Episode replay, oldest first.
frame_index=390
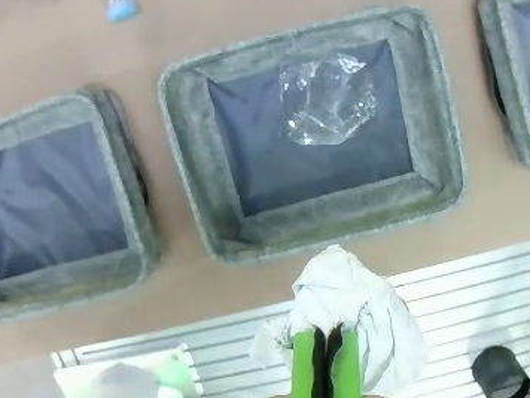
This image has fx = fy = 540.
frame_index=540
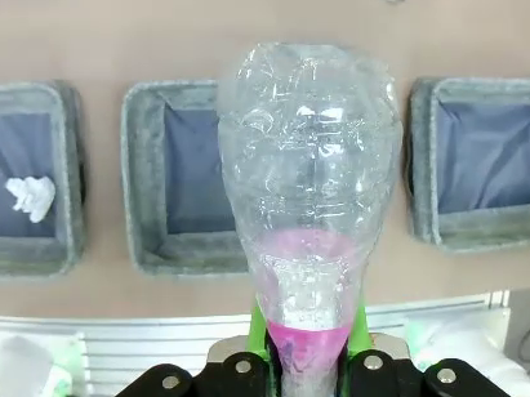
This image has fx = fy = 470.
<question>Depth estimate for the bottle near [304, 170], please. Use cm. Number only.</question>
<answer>9.9</answer>
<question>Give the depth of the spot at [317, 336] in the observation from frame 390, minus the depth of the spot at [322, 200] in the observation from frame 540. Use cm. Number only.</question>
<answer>4.3</answer>
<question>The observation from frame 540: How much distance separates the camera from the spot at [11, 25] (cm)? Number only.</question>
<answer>51.4</answer>
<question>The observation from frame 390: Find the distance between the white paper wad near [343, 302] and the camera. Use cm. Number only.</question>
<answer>15.1</answer>
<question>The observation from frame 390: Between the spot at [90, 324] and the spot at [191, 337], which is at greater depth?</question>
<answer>spot at [191, 337]</answer>
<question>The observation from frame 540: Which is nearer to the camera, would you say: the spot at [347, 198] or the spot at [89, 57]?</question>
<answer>spot at [347, 198]</answer>
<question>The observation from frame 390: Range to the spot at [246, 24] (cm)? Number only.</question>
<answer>58.4</answer>
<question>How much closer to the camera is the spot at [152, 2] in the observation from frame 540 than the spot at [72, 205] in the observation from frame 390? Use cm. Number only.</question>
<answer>10.3</answer>
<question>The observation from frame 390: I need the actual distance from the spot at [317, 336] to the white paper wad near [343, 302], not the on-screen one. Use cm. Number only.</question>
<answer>1.4</answer>
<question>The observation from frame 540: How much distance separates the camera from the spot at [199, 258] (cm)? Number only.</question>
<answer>58.7</answer>
